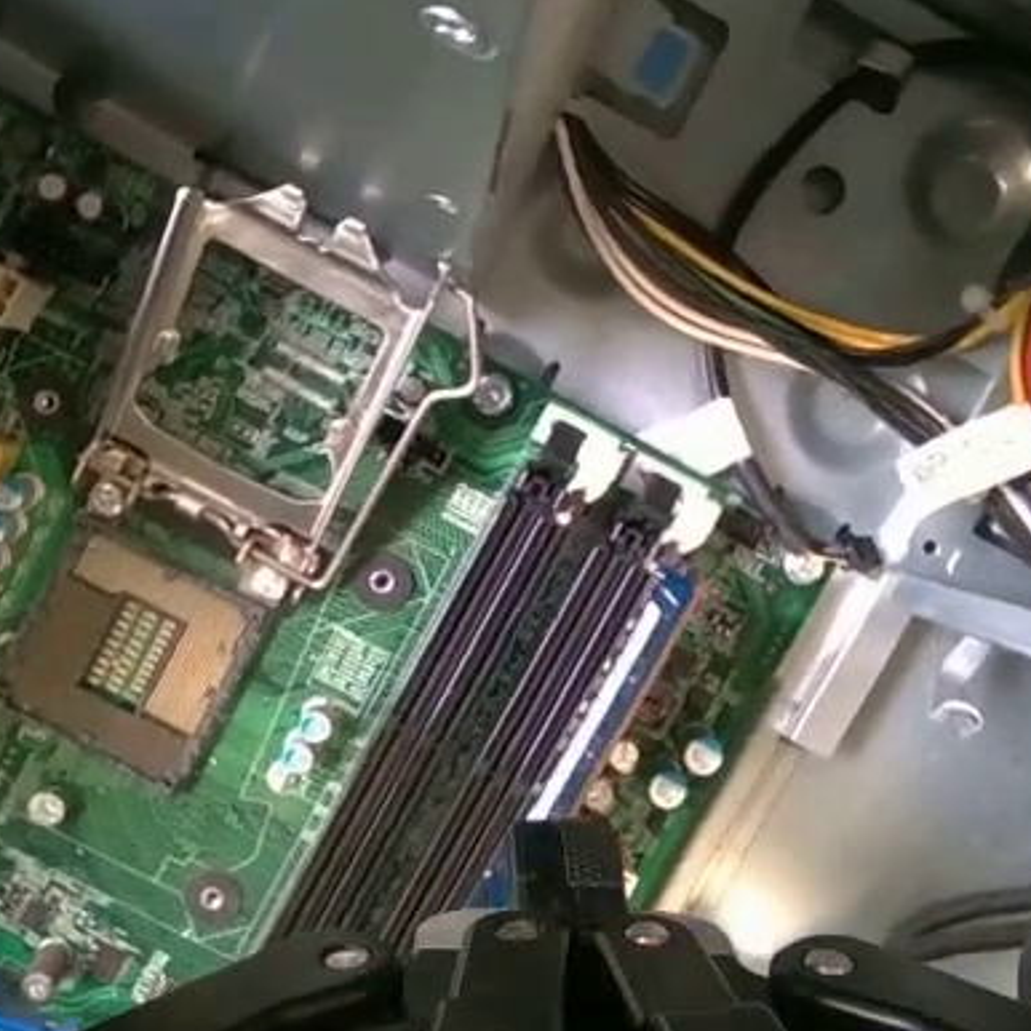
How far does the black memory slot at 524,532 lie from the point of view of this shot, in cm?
20.8

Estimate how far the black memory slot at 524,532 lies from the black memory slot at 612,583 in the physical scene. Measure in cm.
2.0

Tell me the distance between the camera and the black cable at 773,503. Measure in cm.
21.1

